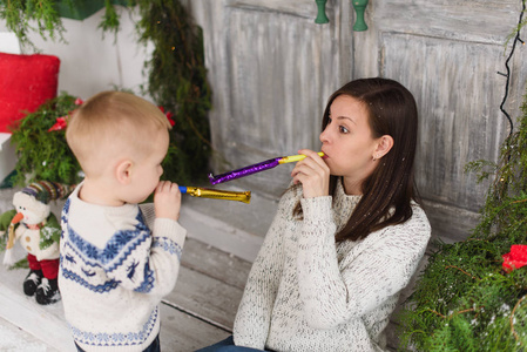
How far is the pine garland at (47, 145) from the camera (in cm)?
239.8
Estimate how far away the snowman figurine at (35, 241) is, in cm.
219.7
